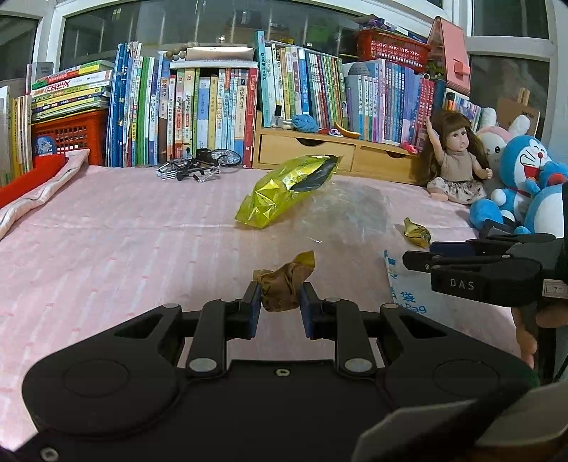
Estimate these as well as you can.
- camera range to the surface at (181, 261): 25.6 cm
- camera-nearest of the yellow-green foil bag and the surface at (273, 346): the surface at (273, 346)
- pink bedsheet (x, y): (124, 231)
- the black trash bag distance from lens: not found
